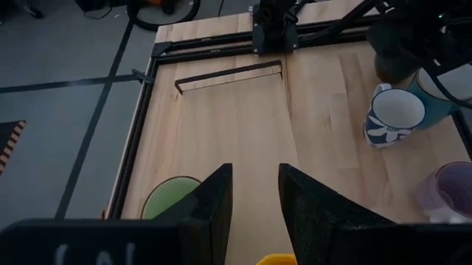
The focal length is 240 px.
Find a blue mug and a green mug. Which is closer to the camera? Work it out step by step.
Blue mug: pixel (454, 79), depth: about 40.9 cm
Green mug: pixel (171, 191), depth: about 28.5 cm
Depths: 28.5 < 40.9
Answer: green mug
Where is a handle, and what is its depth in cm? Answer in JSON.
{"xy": [384, 87], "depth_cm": 45.2}
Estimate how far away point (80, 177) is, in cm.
157.3
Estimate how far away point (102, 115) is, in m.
1.796
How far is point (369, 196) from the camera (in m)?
0.460
